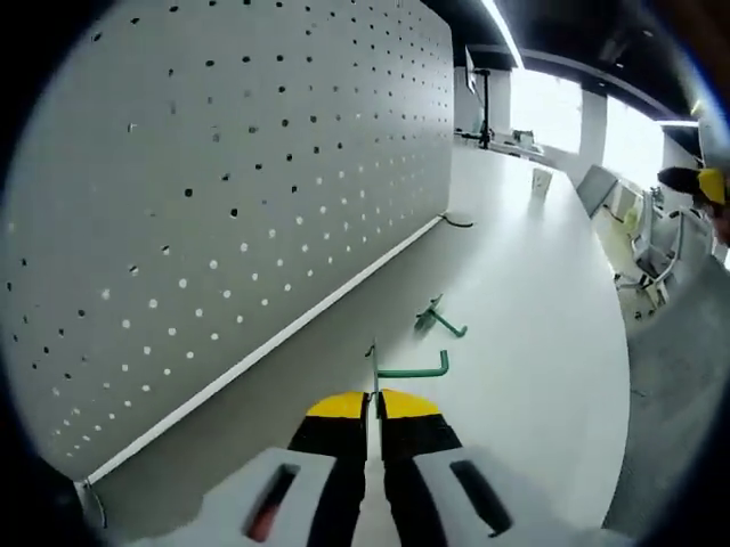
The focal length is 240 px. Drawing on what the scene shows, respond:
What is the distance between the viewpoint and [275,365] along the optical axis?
0.191m

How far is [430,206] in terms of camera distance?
14.40 inches

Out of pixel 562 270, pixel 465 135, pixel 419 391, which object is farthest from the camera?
pixel 465 135

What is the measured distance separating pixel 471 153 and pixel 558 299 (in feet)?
4.283

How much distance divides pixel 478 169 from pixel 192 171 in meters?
0.962

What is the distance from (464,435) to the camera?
13.6 centimetres

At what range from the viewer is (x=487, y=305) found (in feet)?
0.784

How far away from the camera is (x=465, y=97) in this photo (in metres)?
3.646

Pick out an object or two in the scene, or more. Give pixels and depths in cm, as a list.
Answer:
- green hook [413, 373]: 18.3 cm
- white perforated mounting plate [228, 171]: 12.0 cm

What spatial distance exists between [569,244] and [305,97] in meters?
0.493

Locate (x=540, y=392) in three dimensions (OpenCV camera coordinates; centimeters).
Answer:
(14.6, 9.8, 15.1)

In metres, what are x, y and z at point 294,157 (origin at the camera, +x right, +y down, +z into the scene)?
(-0.054, -0.087, 0.153)

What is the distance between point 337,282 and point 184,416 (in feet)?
0.678

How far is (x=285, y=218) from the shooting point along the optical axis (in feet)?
0.559

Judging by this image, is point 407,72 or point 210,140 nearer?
point 210,140

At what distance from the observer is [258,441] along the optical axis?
0.134 metres

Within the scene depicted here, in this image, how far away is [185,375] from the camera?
0.137 m

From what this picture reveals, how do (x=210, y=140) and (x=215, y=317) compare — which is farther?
(x=215, y=317)
